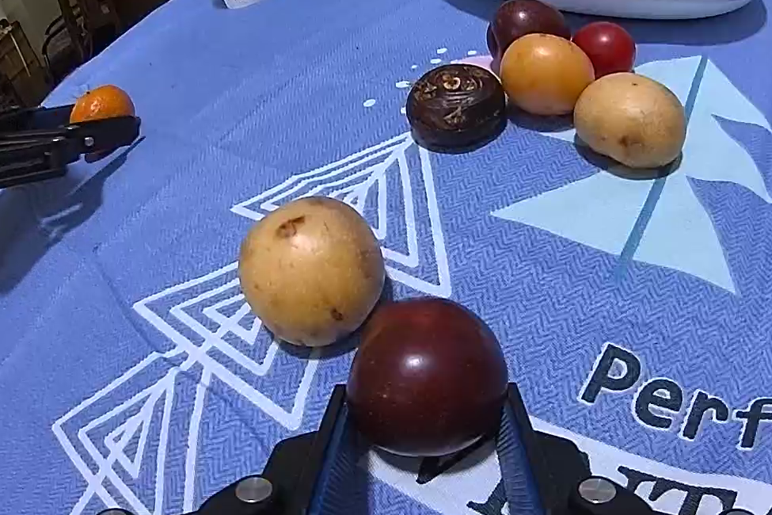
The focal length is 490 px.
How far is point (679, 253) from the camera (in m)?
0.148
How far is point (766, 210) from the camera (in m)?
0.154
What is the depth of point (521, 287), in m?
0.152
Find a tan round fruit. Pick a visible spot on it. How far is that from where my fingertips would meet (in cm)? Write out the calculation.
Where the fingertips would meet: pixel (431, 410), depth: about 12.9 cm
Tan round fruit: pixel (312, 266), depth: about 12.8 cm
Forward = object depth - fingertip depth = 12.8 - 12.9 = -0.1 cm
Right of the fingertips: about -3.2 cm
Down from the fingertips: about -3.9 cm
Distance = sqrt(forward^2 + right^2 + down^2) = sqrt((-0.1)^2 + (-3.2)^2 + (-3.9)^2) = 5.0 cm
